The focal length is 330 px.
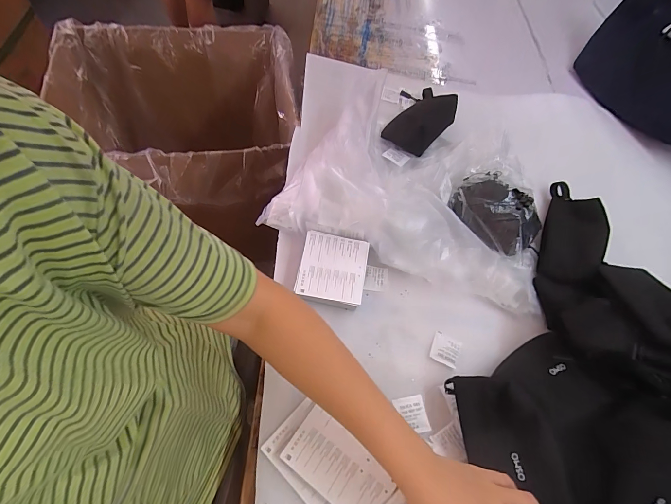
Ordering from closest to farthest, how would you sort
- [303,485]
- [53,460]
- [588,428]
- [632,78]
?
1. [53,460]
2. [303,485]
3. [588,428]
4. [632,78]

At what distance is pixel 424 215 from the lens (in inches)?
17.62

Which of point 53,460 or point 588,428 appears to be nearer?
point 53,460

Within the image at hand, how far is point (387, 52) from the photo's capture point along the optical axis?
0.804 meters

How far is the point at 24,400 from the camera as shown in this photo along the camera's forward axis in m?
0.185

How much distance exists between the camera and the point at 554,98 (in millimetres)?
736

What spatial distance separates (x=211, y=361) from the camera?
41.1 centimetres

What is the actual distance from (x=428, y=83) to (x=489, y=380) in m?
0.638

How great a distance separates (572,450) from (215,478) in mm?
431

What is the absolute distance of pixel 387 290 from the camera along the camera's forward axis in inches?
19.53

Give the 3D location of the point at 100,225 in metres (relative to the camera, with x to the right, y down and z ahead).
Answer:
(-0.136, -0.016, 0.192)

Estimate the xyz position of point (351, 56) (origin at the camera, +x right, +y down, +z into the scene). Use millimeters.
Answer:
(38, -450, 765)

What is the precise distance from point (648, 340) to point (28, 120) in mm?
593

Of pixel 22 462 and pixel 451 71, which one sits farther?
pixel 451 71

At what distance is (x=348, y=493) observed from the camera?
362 millimetres

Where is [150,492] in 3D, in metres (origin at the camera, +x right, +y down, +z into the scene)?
(-0.174, 0.226, 0.312)

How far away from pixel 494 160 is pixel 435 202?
182mm

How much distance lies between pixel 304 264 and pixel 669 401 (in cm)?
46.0

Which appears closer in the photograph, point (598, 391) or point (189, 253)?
point (189, 253)

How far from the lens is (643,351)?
38.9 centimetres

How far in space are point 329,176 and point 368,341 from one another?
0.248m

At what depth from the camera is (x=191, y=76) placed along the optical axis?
3.459 feet

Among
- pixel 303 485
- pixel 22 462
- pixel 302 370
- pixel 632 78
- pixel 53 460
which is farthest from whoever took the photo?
pixel 632 78
